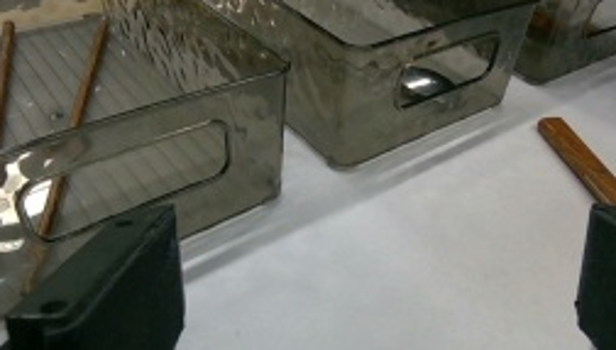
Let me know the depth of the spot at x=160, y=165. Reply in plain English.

Measured from the camera, the spot at x=160, y=165 is 29.3 cm away.

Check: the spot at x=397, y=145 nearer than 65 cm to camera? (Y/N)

Y

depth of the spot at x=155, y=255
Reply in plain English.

From the look of it, the spot at x=155, y=255 is 8.8 cm from the camera.

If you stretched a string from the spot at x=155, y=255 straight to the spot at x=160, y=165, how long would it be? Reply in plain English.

Measured in 3D, the distance from the spot at x=155, y=255 to the spot at x=160, y=165 is 21.3 cm.

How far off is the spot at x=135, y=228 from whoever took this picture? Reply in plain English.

The distance from the camera to the spot at x=135, y=228 comes out to 8.9 cm.

